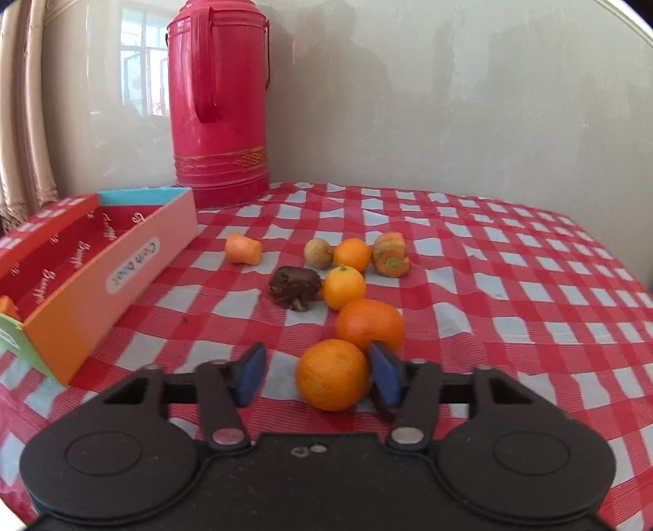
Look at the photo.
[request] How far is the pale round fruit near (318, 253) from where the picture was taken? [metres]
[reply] Depth: 0.258 metres.
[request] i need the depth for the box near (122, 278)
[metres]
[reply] Around 0.203 metres.
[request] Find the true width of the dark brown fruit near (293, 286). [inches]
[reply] Probably around 1.4 inches.
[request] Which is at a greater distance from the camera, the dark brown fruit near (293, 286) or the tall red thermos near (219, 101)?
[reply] I'd go with the tall red thermos.
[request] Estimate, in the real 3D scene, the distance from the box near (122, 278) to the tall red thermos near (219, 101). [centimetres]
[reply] Straight line: 24.9 centimetres.
